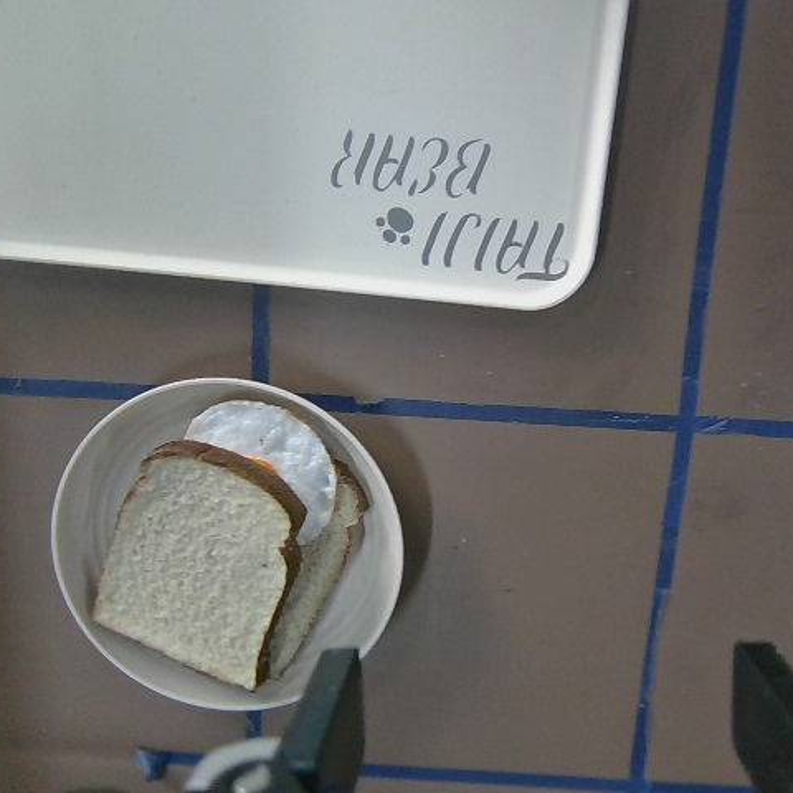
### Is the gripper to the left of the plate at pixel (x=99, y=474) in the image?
No.

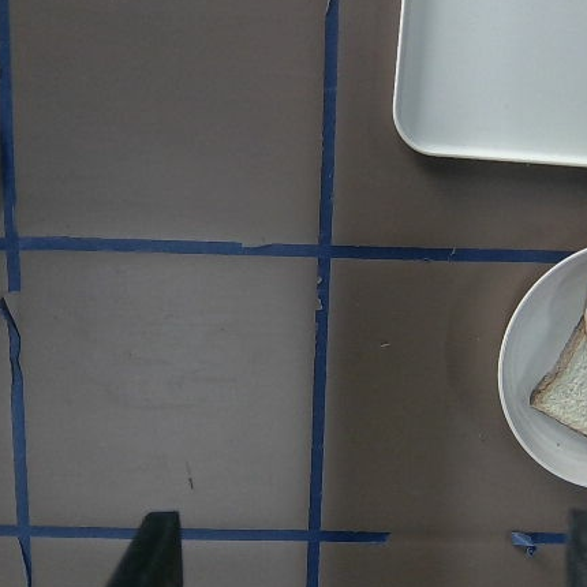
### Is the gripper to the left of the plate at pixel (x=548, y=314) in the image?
Yes.

